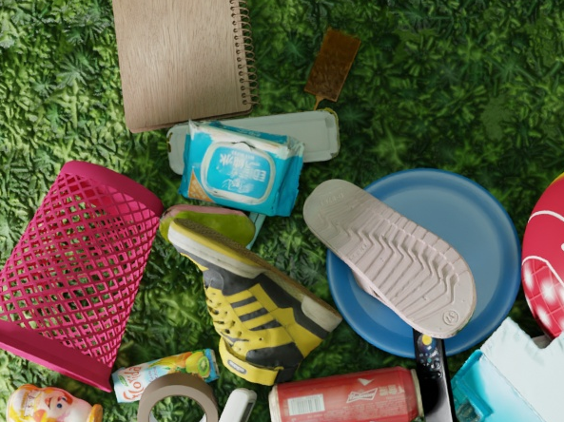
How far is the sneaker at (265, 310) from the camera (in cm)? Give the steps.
Opposite edges: (168, 224), (328, 336)
Real size parallel to the image plane ≈ 22.1 cm
Apparent size = √((328 - 168)² + (336 - 224)²) = 195 px
Focal length ≈ 870 px
Depth = focal length × real size / apparent size = 870 × 22.1 / 195 = 98.6 cm
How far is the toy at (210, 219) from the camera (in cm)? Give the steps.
Opposite edges: (160, 220), (255, 229)
Real size parallel to the image plane ≈ 11.2 cm
Apparent size = √((255 - 160)² + (229 - 220)²) = 95 px
Depth = focal length × real size / apparent size = 870 × 11.2 / 95 = 102.6 cm
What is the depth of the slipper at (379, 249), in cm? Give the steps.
Opposite edges: (313, 191), (470, 318)
Real size parallel to the image plane ≈ 23.0 cm
Apparent size = √((470 - 313)² + (318 - 191)²) = 202 px
Depth = focal length × real size / apparent size = 870 × 23.0 / 202 = 99.1 cm
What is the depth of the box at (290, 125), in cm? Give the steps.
Opposite edges: (168, 152), (339, 134)
Real size parallel to the image plane ≈ 20.9 cm
Apparent size = √((339 - 168)² + (152 - 134)²) = 172 px
Depth = focal length × real size / apparent size = 870 × 20.9 / 172 = 105.7 cm
